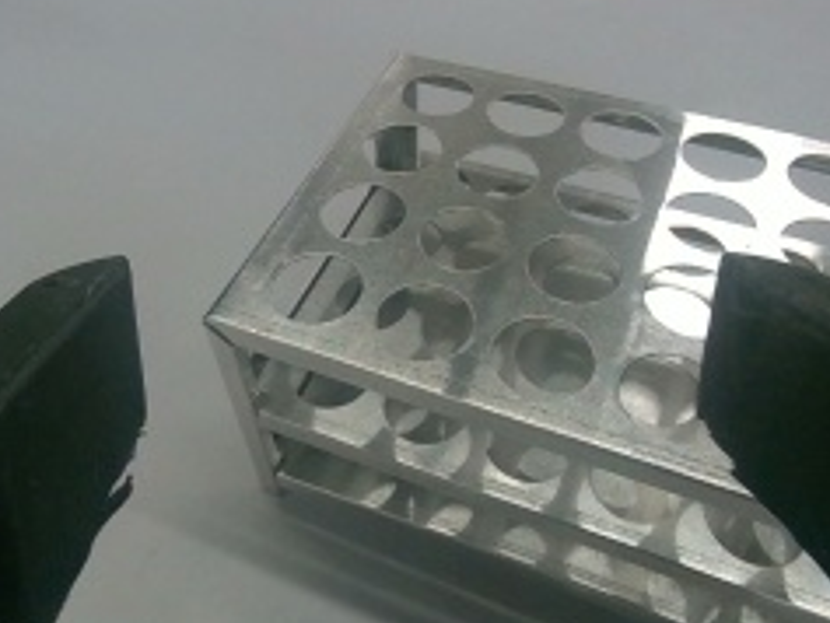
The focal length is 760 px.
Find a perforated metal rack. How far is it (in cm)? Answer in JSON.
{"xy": [457, 316], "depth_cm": 14.6}
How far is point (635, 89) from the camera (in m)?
0.314
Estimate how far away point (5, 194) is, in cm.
28.9
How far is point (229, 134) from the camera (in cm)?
30.6
